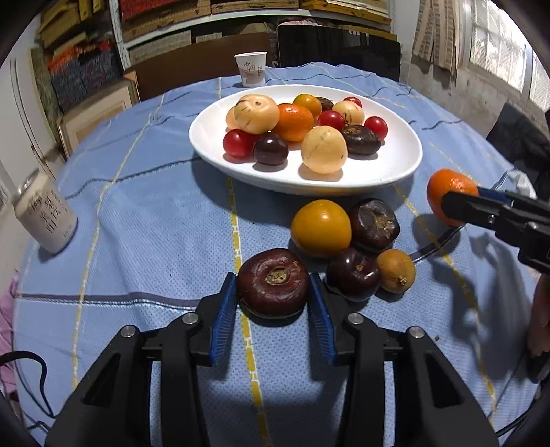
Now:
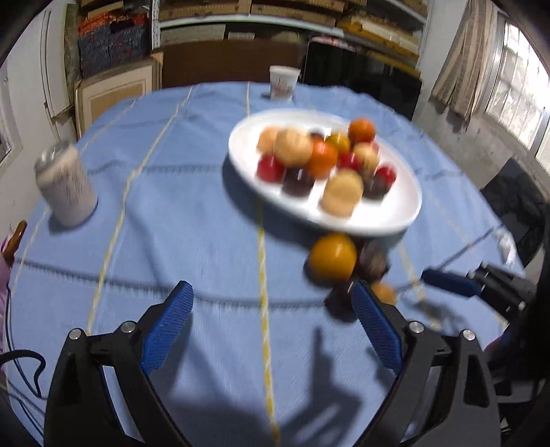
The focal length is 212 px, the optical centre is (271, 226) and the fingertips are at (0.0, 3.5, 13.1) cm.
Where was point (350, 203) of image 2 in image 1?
[335, 160]
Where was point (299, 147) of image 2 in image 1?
[261, 110]
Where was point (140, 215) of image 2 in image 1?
[110, 225]
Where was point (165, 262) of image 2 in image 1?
[133, 267]
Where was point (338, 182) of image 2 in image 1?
[314, 138]
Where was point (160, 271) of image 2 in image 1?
[129, 277]
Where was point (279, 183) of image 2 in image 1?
[250, 157]
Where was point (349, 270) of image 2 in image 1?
[344, 238]
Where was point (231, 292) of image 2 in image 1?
[203, 288]
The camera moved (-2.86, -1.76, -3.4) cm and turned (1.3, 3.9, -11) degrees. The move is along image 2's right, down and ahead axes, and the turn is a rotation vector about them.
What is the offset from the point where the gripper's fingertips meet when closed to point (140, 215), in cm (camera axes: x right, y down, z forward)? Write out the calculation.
In image 1: (110, 225)
Lens distortion: too large to triangulate
Estimated depth: about 18.5 cm
Right of the camera: about -13.4 cm
Down from the camera: about -1.1 cm
From the fingertips = (right, down, depth) - fingertips = (-13.4, -1.1, 18.5) - (0.0, 3.5, 13.1) = (-13.4, -4.6, 5.4) cm
Between the fingers? no
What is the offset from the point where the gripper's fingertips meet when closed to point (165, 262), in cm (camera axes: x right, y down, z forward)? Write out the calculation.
In image 1: (133, 267)
Lens distortion: too large to triangulate
Estimated depth: about 15.9 cm
Right of the camera: about -8.9 cm
Down from the camera: about 2.9 cm
From the fingertips = (right, down, depth) - fingertips = (-8.9, 2.9, 15.9) - (0.0, 3.5, 13.1) = (-8.9, -0.6, 2.8) cm
Between the fingers? no
